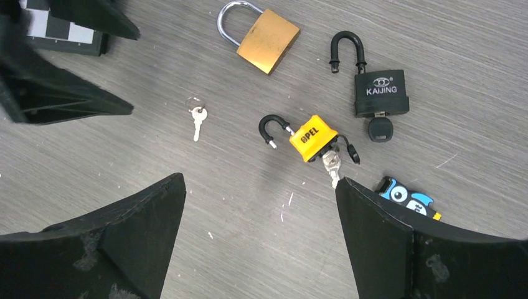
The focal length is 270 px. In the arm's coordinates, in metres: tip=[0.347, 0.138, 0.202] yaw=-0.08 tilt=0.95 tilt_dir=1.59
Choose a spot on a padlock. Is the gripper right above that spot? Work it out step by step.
Padlock: pixel (264, 46)
Spot straight below the gripper: (285, 173)
Offset right in the picture ≈ -0.022 m
Offset up in the picture ≈ 0.152 m
Picture right, in the arm's axes = (cos(yaw), sin(yaw)) = (cos(-0.08), sin(-0.08)) = (0.997, -0.080)
Picture up, in the arm's axes = (-sin(yaw), cos(yaw)) = (0.080, 0.997)
Move = offset right * picture right + offset up * picture up = -0.022 * (0.997, -0.080) + 0.152 * (0.080, 0.997) = (-0.010, 0.153) m
Goal = tip + move = (0.347, 0.138) + (-0.010, 0.153) = (0.337, 0.291) m
Distance to move = sqrt((-0.010)^2 + 0.153^2) = 0.153 m
Lined up (within 0.02 m)? 0.153 >= 0.02, so no
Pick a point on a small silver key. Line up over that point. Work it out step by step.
Small silver key: pixel (198, 112)
Spot straight below the gripper: (285, 173)
Offset right in the picture ≈ -0.112 m
Offset up in the picture ≈ 0.077 m
Picture right, in the arm's axes = (cos(yaw), sin(yaw)) = (cos(-0.08), sin(-0.08)) = (0.997, -0.080)
Picture up, in the arm's axes = (-sin(yaw), cos(yaw)) = (0.080, 0.997)
Move = offset right * picture right + offset up * picture up = -0.112 * (0.997, -0.080) + 0.077 * (0.080, 0.997) = (-0.106, 0.086) m
Goal = tip + move = (0.347, 0.138) + (-0.106, 0.086) = (0.241, 0.224) m
Distance to move = sqrt((-0.106)^2 + 0.086^2) = 0.136 m
Lined up to begin with (within 0.02 m)? 0.136 >= 0.02, so no
